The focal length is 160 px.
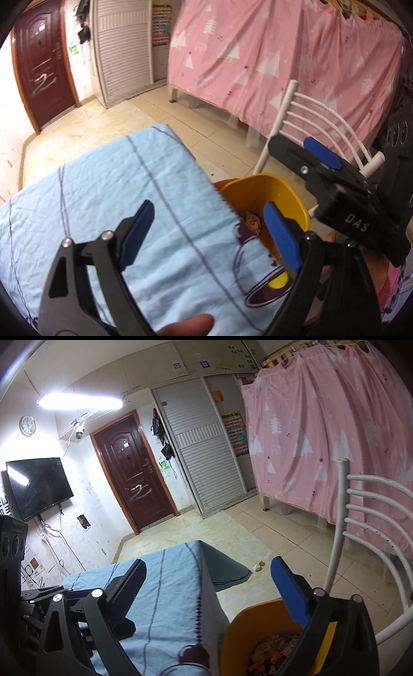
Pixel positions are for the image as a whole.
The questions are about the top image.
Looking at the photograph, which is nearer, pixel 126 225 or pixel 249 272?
pixel 126 225

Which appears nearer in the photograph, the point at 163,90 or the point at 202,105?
the point at 202,105

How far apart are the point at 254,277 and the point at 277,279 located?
32mm

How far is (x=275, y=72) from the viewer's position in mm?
954

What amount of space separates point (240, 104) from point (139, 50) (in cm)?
150.4

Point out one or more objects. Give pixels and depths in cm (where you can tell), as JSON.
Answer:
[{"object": "light blue tablecloth", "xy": [108, 196], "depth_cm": 20.0}, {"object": "white chair", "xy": [289, 97], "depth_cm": 42.0}, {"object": "person", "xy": [188, 322]}, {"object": "yellow bin", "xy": [260, 186], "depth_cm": 42.2}]

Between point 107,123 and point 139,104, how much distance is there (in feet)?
1.55

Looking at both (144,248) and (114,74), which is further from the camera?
(114,74)

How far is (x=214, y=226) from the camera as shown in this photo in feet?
0.63

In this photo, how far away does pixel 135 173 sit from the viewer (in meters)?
0.23

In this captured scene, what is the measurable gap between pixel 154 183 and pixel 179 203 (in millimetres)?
51

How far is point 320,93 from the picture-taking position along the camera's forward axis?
87.8cm

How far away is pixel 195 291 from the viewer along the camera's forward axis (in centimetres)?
13.5

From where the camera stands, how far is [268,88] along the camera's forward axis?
1042 millimetres

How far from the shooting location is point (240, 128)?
5.219 ft

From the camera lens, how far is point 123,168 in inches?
9.28

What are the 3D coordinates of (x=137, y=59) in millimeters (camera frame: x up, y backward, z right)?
(1334, -1575, -914)

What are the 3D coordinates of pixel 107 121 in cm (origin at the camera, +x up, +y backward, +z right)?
(47.8, -149.9, -114.3)
